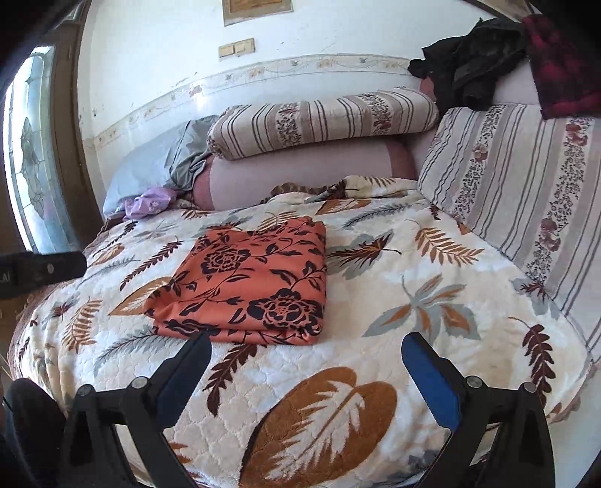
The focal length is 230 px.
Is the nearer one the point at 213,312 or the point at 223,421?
the point at 223,421

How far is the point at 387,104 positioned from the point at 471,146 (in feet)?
0.937

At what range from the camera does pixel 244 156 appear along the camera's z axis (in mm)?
687

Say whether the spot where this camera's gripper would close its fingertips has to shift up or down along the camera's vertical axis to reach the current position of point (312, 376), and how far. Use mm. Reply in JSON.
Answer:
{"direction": "down", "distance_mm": 53}

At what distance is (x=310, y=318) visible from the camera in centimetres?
19.7

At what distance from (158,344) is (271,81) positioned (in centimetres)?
103.5

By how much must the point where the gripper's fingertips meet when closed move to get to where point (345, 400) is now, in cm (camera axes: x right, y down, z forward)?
(2.9, 6.4, 1.8)

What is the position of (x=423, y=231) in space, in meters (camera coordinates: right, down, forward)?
(0.208, -0.059, 0.366)

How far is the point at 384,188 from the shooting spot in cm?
63.0

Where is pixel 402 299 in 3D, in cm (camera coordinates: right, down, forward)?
(10.4, 3.7, 22.9)

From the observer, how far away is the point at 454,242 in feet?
1.041

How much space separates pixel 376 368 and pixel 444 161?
58.4 cm

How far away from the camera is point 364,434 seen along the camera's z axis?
0.122 metres

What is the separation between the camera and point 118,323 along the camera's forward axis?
9.56 inches

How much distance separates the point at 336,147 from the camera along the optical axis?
0.675m

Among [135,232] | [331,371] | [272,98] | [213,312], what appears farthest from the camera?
[272,98]

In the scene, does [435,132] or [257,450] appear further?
[435,132]

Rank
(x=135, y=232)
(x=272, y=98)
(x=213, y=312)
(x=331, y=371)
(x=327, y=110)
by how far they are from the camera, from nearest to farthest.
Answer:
1. (x=331, y=371)
2. (x=213, y=312)
3. (x=327, y=110)
4. (x=135, y=232)
5. (x=272, y=98)

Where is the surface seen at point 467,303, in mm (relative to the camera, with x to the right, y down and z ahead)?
(170, 41, 195)

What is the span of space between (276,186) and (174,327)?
0.582 metres

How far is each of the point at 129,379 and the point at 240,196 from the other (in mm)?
654

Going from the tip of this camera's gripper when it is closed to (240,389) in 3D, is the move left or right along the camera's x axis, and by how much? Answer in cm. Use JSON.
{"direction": "left", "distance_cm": 5.3}

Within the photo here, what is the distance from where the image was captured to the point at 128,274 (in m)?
0.377

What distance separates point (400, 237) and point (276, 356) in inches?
10.78

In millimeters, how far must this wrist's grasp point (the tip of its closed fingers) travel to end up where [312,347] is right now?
74

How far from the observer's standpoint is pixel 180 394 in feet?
0.225

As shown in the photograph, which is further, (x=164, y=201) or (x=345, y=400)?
(x=164, y=201)
